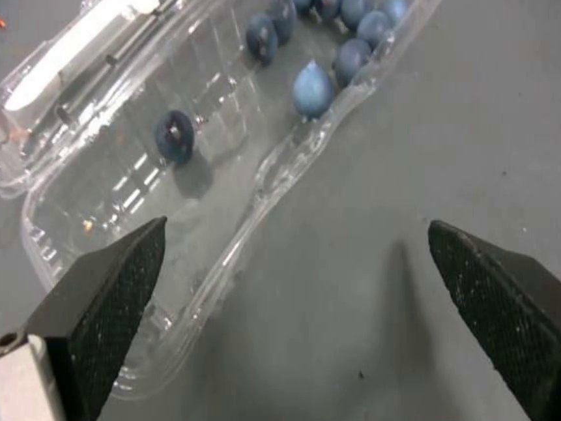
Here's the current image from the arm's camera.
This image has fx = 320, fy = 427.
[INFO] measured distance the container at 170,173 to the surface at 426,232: 124 mm
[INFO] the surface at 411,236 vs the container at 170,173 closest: the surface at 411,236
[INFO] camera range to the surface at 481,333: 93 mm
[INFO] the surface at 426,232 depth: 138 mm
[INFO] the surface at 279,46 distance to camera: 190 mm
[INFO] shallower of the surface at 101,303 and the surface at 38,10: the surface at 101,303
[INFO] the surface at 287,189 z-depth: 152 mm
